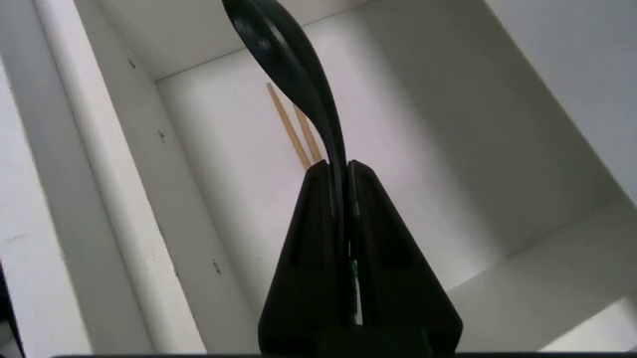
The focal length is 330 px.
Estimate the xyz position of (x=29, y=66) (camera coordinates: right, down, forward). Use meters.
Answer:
(-0.129, -0.052, 0.147)

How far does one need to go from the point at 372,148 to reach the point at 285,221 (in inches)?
3.67

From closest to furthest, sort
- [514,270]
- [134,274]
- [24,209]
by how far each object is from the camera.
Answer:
[24,209] < [134,274] < [514,270]

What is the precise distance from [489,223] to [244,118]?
0.721 ft

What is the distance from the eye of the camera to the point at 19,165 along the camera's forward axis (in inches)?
4.61

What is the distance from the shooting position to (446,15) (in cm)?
29.2

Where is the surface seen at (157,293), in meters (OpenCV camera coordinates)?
(-0.071, 0.051, 0.147)

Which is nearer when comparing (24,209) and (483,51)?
(24,209)

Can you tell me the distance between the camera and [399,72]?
282 millimetres

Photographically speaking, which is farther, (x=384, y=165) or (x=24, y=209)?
(x=384, y=165)

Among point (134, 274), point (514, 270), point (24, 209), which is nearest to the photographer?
point (24, 209)

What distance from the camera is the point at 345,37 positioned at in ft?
0.948

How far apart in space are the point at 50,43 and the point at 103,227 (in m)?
0.107

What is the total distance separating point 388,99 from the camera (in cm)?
27.7

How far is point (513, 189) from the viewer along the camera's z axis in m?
0.261

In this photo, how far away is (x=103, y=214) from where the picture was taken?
149 mm

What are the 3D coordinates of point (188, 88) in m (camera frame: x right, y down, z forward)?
(-0.115, -0.084, 0.296)

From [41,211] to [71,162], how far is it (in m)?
0.036

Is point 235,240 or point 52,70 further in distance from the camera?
point 235,240

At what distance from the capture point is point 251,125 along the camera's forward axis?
0.286 metres

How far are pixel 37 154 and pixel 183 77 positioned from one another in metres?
0.195

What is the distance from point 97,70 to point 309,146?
154mm

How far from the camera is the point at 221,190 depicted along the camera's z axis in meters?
0.278
